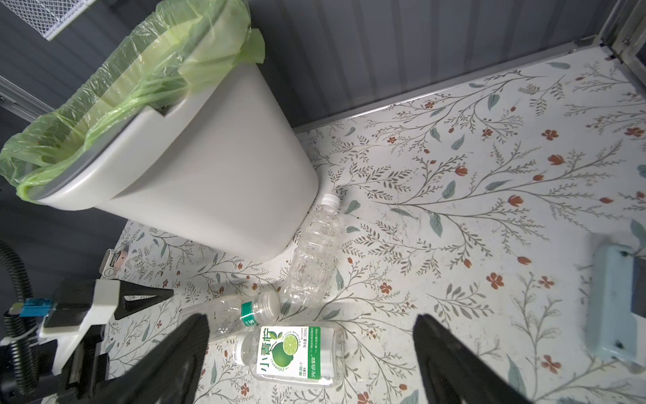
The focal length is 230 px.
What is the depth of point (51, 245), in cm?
60.6
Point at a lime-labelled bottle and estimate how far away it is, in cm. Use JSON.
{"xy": [290, 354], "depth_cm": 29.3}
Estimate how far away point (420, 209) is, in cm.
34.4
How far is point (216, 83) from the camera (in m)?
0.194
